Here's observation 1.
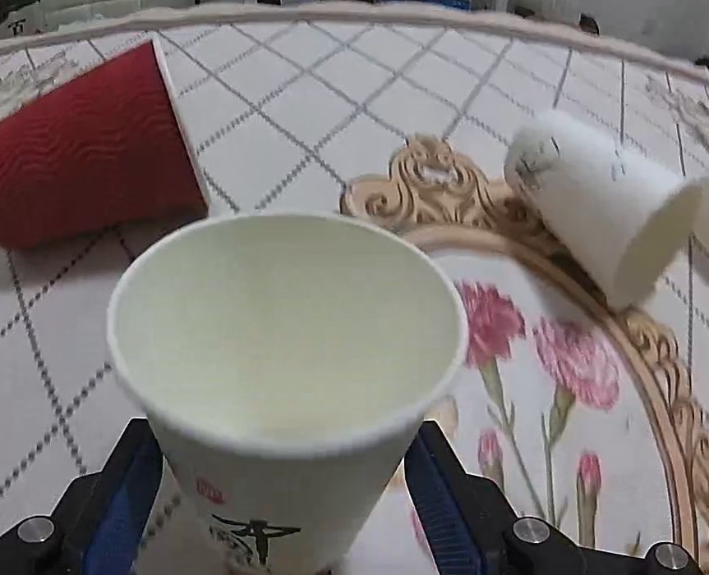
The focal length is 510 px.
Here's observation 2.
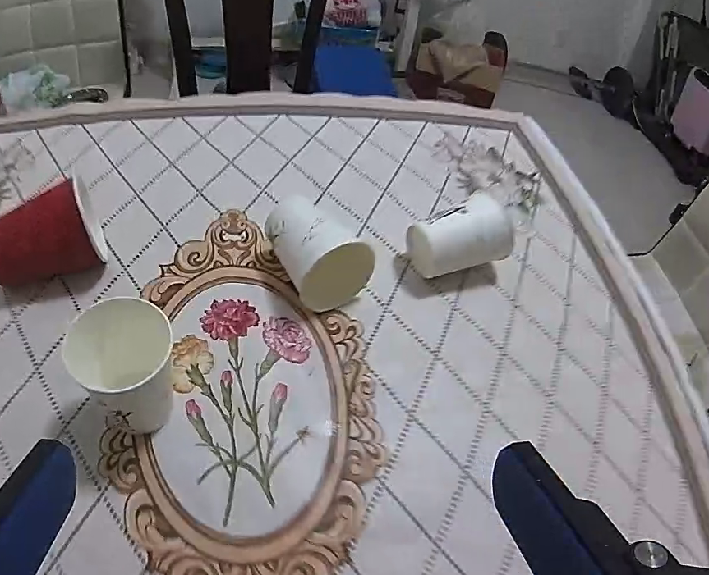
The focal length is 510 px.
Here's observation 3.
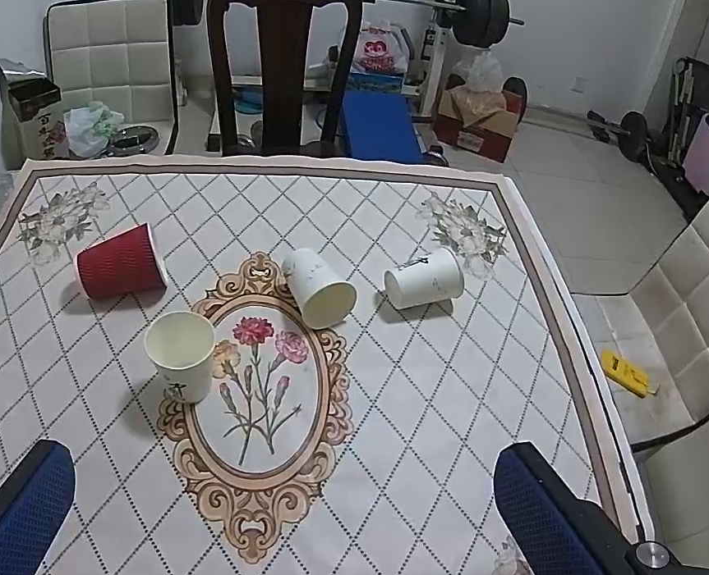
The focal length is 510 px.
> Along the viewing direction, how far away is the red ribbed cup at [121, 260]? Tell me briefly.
I'd estimate 57cm.
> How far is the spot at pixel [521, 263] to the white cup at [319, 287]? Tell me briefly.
36cm
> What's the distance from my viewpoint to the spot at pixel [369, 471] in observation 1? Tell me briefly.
Depth: 9cm.
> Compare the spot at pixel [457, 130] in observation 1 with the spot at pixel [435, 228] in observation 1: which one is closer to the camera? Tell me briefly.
Closer: the spot at pixel [435, 228] in observation 1
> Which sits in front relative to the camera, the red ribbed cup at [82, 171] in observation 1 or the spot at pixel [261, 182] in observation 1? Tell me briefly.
The red ribbed cup at [82, 171] in observation 1 is nearer the lens.
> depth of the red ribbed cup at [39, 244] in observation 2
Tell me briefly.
The depth is 37cm.
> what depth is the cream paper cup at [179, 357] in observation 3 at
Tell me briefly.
49cm from the camera.
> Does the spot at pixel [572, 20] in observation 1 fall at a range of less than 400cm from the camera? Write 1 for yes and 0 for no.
1
